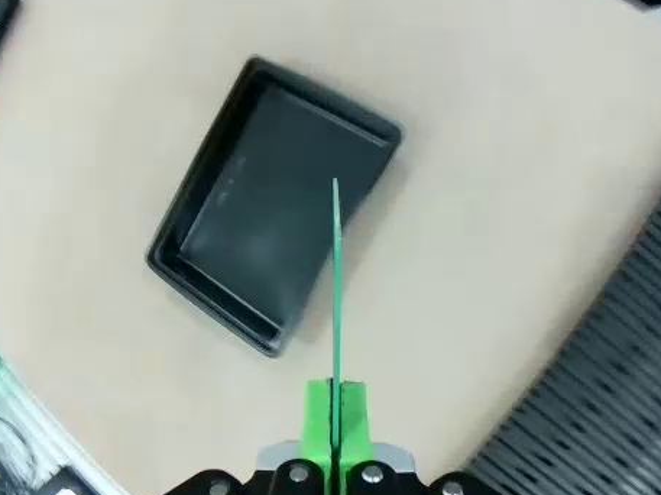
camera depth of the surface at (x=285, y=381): 39.4cm
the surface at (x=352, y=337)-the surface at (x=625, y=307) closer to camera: The surface at (x=625, y=307)
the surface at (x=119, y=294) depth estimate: 45.2cm
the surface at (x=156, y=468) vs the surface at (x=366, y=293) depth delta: 5.8cm
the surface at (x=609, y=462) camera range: 29.0cm
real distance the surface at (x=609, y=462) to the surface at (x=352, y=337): 20.6cm
